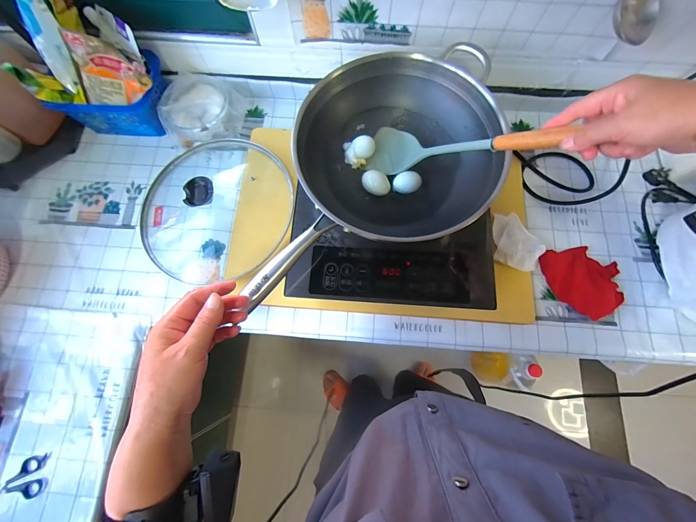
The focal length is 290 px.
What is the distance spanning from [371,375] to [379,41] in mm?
1156

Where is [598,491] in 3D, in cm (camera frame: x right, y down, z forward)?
(15.2, 14.0, 17.9)

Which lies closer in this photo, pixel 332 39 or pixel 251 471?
pixel 332 39

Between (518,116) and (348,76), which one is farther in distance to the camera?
(518,116)

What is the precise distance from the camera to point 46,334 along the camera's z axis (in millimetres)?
572

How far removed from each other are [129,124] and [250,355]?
3.140 feet

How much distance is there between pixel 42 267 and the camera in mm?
612

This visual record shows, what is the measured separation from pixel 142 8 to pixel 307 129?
0.427 metres

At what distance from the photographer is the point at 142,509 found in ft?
0.758

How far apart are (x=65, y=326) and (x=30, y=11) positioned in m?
0.557

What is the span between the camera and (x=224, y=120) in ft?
2.062

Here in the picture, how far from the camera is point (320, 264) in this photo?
48.3cm

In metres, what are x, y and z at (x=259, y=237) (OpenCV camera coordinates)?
(-0.174, -0.046, 0.579)

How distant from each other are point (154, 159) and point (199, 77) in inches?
8.11

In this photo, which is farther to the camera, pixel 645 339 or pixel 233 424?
pixel 233 424

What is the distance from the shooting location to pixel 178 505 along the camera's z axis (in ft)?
0.810

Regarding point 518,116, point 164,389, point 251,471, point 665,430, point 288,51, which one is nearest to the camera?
point 164,389

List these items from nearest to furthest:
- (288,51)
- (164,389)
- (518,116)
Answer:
(164,389) → (288,51) → (518,116)

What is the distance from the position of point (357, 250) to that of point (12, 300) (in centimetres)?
70.6

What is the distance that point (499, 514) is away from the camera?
0.629 feet

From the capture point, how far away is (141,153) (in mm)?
672

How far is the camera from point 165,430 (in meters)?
0.248

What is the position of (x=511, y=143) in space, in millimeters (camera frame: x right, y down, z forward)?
(202, -146, 365)
